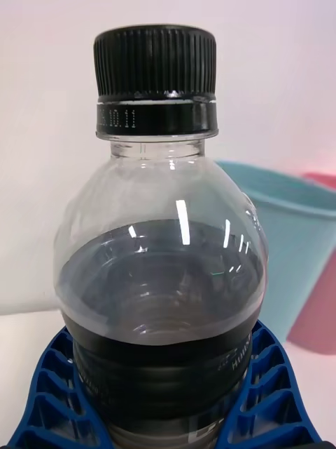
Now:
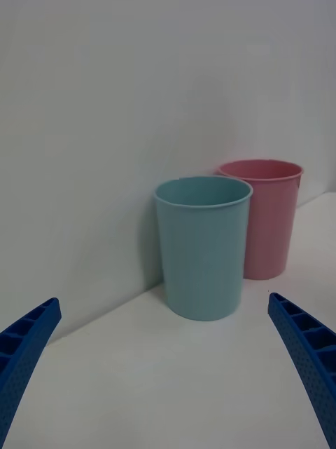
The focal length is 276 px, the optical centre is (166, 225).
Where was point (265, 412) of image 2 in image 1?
out of view
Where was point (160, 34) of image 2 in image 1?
out of view
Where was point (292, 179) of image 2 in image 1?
out of view
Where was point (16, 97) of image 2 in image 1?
out of view
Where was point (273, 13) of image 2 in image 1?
out of view
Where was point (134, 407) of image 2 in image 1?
out of view
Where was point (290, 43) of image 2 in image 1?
out of view
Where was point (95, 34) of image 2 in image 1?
out of view
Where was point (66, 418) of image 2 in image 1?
out of view
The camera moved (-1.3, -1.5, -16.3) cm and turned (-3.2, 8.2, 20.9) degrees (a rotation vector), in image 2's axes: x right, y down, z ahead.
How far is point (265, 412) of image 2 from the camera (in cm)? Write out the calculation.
Same point in image 1: out of view, so can't triangulate
Depth by eye ≈ 33.1 cm
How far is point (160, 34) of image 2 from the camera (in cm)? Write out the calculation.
Same point in image 1: out of view, so can't triangulate
Depth by eye ≈ 43.3 cm
